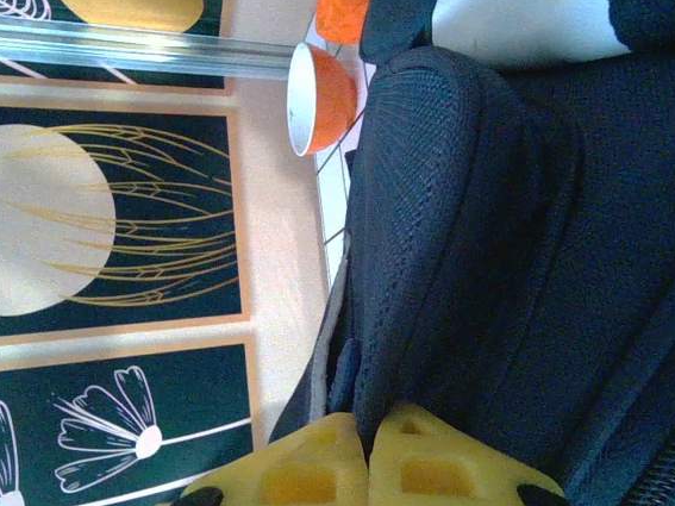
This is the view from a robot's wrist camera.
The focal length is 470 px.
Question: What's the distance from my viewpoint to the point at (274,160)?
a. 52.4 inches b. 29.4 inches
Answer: b

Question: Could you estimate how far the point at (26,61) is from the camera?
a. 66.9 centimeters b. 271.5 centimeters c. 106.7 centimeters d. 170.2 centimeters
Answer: a

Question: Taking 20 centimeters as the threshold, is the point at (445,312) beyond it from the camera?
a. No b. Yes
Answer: a

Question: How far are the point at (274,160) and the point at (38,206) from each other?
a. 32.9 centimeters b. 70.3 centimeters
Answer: a

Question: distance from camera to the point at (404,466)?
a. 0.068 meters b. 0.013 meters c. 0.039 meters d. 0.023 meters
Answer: a

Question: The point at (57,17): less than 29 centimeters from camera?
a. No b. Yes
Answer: a

